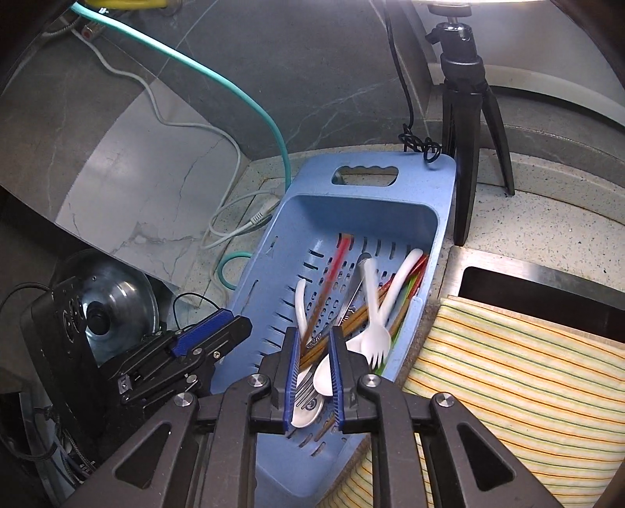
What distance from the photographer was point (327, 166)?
0.255 meters

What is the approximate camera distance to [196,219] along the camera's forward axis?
0.401m

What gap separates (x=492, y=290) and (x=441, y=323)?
79 millimetres

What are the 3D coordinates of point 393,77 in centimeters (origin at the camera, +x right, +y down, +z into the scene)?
(7.9, -19.5, 17.5)

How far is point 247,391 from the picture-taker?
6.9cm

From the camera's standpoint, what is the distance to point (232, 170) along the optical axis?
0.428 m

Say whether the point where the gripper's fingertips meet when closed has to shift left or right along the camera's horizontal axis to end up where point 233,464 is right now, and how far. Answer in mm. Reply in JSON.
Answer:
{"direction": "left", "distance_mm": 20}

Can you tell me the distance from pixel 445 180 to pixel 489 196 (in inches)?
4.40

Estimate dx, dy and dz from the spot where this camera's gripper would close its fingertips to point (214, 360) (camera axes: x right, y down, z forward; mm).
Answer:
(-67, 22, 13)

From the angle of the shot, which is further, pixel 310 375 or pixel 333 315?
pixel 333 315

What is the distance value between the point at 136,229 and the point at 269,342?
28.7 centimetres

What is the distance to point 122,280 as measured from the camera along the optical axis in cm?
42.2

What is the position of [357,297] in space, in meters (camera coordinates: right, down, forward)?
(0.046, 0.027, 0.257)

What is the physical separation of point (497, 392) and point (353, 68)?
1.063 ft

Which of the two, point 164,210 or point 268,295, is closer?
point 268,295

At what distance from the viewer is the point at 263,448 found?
184 millimetres

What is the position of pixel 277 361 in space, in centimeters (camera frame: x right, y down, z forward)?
(-1.5, 3.5, 9.0)

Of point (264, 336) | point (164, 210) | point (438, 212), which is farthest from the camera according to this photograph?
point (164, 210)

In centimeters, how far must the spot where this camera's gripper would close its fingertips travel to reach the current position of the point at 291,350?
3.4

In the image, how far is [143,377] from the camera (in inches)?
5.25

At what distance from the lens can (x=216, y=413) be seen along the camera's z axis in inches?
2.49

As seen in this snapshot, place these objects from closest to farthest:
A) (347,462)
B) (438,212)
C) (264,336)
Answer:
(347,462), (438,212), (264,336)

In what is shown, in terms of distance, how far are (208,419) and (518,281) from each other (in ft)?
0.868

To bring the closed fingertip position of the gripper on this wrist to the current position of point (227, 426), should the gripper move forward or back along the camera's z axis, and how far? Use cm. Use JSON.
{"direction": "back", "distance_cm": 7.6}

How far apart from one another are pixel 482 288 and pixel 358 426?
20.4cm

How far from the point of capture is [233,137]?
0.390m

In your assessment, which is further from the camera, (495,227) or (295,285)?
(295,285)
